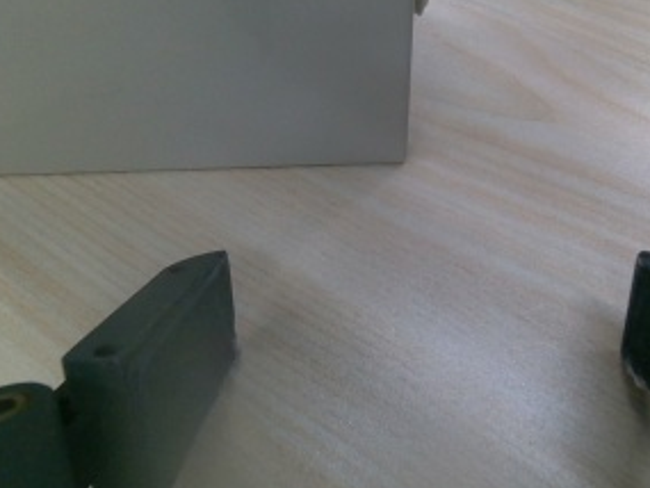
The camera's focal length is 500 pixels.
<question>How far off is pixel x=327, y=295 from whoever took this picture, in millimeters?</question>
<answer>113 mm.</answer>
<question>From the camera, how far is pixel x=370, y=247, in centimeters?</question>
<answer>11.8 cm.</answer>
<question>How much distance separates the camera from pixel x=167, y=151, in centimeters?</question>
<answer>13.1 cm.</answer>
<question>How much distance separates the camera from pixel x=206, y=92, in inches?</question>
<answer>4.6 in.</answer>
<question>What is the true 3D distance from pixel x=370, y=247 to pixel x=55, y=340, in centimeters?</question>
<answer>7.2 cm.</answer>
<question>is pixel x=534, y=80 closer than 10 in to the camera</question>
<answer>Yes.</answer>
